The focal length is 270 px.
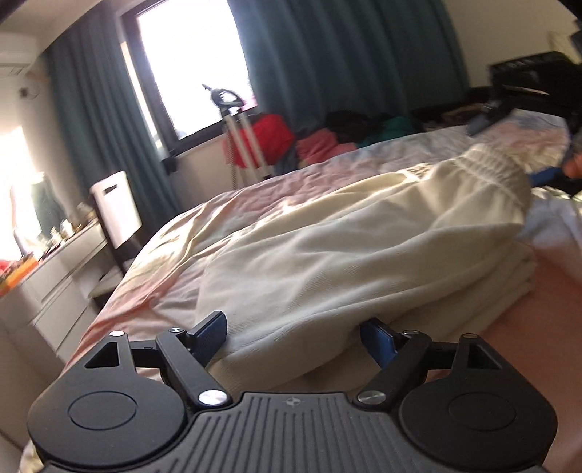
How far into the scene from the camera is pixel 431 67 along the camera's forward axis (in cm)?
139.1

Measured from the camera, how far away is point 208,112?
1.743 metres

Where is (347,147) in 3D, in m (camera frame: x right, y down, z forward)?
(0.298, -0.601, 1.399)

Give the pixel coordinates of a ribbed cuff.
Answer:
[487, 164]

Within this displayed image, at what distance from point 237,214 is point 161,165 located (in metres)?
1.509

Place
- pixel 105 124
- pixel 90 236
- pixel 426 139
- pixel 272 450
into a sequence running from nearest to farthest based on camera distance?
pixel 272 450
pixel 426 139
pixel 90 236
pixel 105 124

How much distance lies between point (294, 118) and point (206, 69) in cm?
80.4

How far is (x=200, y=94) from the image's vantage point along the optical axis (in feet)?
5.472

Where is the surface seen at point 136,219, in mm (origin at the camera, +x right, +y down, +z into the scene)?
(-963, -225, 1462)

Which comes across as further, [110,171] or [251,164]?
[110,171]

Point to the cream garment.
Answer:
[345, 262]

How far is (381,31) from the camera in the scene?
4.164 feet

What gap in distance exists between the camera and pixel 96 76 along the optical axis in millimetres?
1364

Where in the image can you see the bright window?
(189, 65)

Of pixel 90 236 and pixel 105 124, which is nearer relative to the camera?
pixel 90 236

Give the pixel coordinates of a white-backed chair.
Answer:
(116, 207)

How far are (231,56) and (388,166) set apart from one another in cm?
162.1

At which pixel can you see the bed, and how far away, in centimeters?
(254, 204), 67.2 centimeters

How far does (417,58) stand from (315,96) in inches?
31.97

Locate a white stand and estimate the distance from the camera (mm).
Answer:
[240,138], 1253 mm

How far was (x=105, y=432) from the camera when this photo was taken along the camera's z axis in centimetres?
4.1

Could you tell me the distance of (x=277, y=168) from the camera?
1588 mm

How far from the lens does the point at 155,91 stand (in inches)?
63.45
